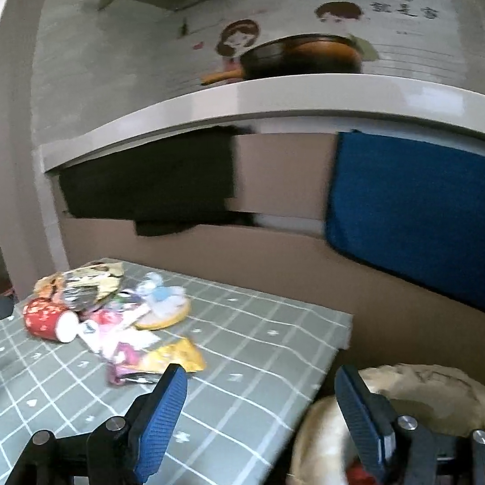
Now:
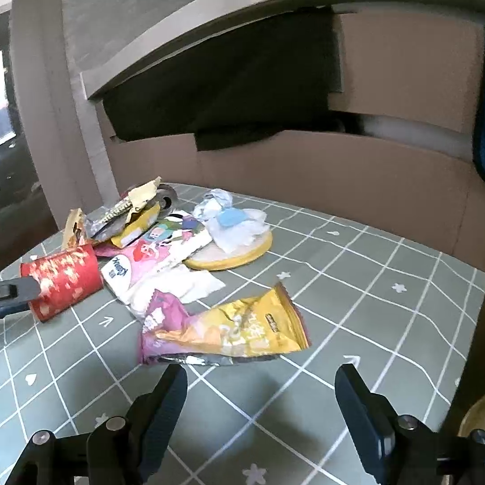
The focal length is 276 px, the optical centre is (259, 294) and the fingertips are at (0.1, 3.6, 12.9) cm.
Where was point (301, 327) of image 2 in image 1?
[203, 358]
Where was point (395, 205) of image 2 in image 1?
[277, 275]
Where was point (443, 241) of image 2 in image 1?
[313, 297]
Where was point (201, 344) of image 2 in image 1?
[148, 370]
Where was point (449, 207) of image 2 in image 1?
[314, 272]
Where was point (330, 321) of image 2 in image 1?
[224, 356]
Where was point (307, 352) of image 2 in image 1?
[207, 372]
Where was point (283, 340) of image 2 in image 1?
[193, 365]
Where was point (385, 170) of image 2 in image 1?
[268, 251]
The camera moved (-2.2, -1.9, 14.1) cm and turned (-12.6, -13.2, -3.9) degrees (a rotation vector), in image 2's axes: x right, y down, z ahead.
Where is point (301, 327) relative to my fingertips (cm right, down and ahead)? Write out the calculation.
In image 1: (203, 358)
Lens distortion: too large to triangulate
Depth by eye ≈ 16.6 cm
Right of the camera = (x − centre x) × depth ÷ focal length = (301 − 259) × 16.6 ÷ 276 = 2.5 cm
Down from the camera = (y − centre y) × depth ÷ focal length = (327 − 294) × 16.6 ÷ 276 = 2.0 cm
Offset = (right, down, depth) − fingertips = (2.5, 2.0, 16.6) − (0.1, 3.6, 12.9) = (2.4, -1.6, 3.7) cm
Between the fingers? no
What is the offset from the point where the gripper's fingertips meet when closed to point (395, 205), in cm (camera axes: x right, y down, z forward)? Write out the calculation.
In image 1: (277, 275)
Lens distortion: too large to triangulate
Depth by eye ≈ 28.2 cm
Right of the camera ≈ 15.8 cm
Down from the camera ≈ -10.4 cm
Offset = (right, down, depth) − fingertips = (15.8, -10.4, 28.2) − (0.1, 3.6, 12.9) = (15.7, -14.0, 15.3) cm
Between the fingers? no
